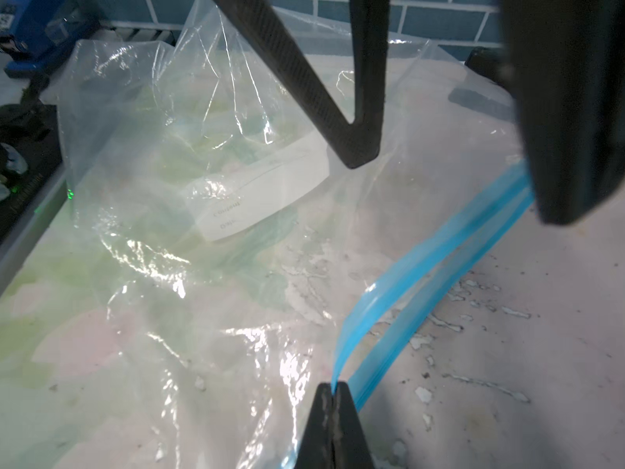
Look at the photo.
[INFO] additional distance the spot at pixel <83, 243> beyond the spot at pixel <329, 396>: 9.3 centimetres
[INFO] line length the spot at pixel <577, 301> to the spot at pixel <388, 214>: 13.0 centimetres
[INFO] the spot at pixel <442, 195> to the spot at pixel <83, 243> dist: 25.6 centimetres
[INFO] estimated depth of the spot at pixel <388, 214>: 19.6 centimetres
[INFO] depth at the spot at pixel <231, 165>: 22.3 centimetres
